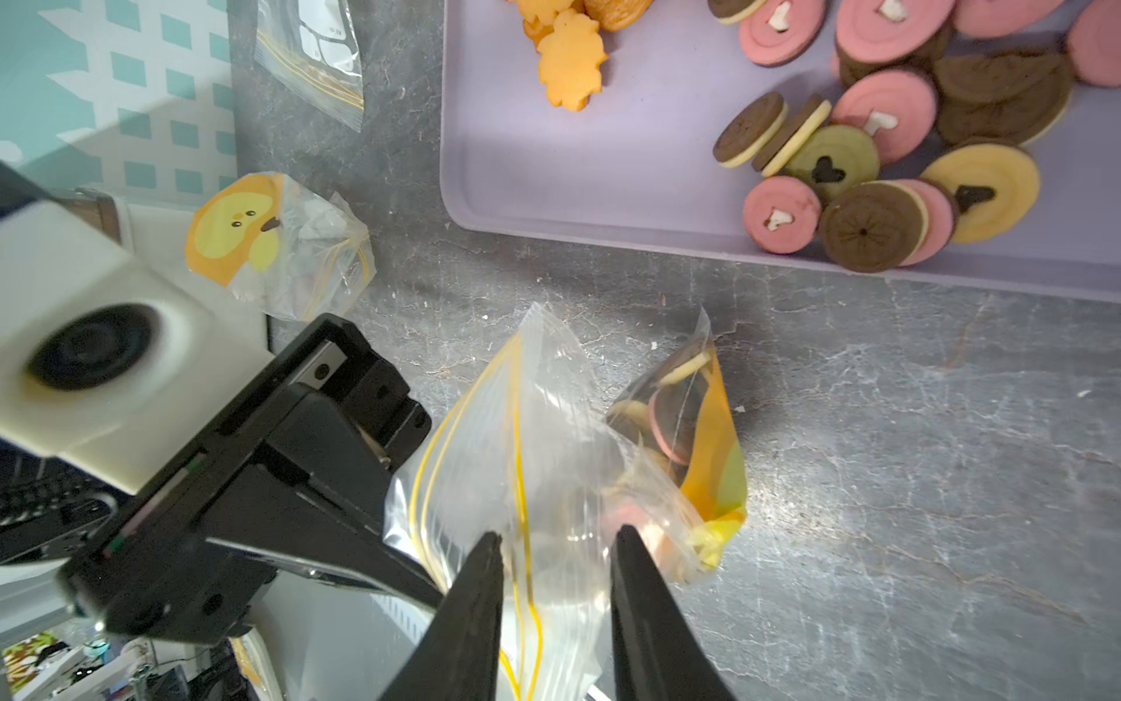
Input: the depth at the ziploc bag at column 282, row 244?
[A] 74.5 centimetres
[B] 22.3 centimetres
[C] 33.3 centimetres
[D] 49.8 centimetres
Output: C
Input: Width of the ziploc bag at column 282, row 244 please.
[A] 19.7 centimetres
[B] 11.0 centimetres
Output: B
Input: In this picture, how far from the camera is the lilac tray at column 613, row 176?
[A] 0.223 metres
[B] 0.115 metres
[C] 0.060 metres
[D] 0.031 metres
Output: A
